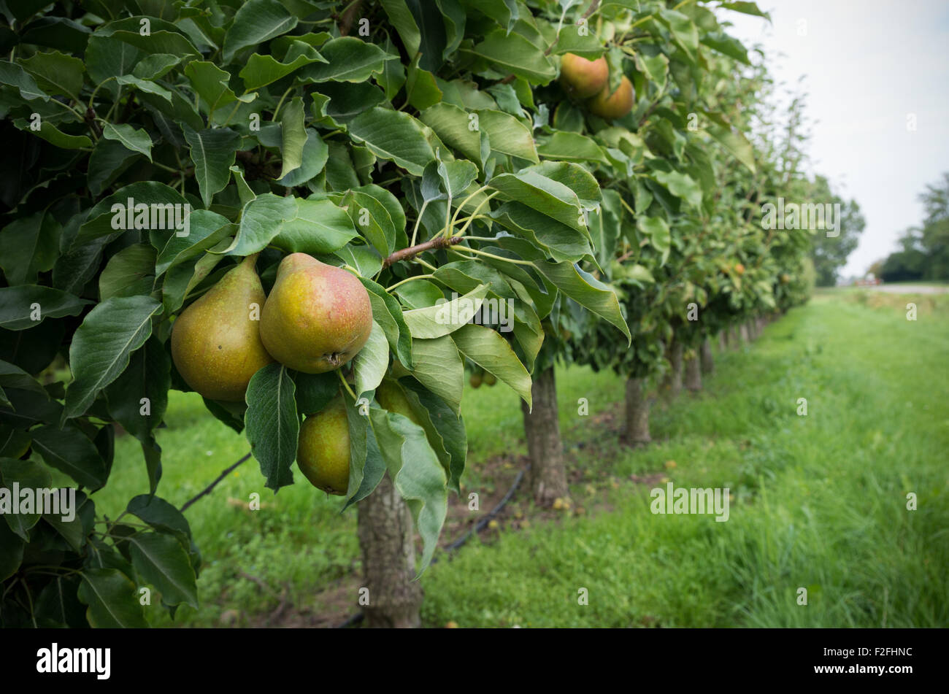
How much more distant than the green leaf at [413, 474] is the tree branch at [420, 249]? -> About 10 centimetres.
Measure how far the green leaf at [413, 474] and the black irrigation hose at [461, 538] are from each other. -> About 181 centimetres.
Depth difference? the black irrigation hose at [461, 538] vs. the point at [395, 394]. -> About 165 centimetres.
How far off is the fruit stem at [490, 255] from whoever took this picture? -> About 50 centimetres.
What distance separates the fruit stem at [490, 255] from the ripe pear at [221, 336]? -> About 19 centimetres.
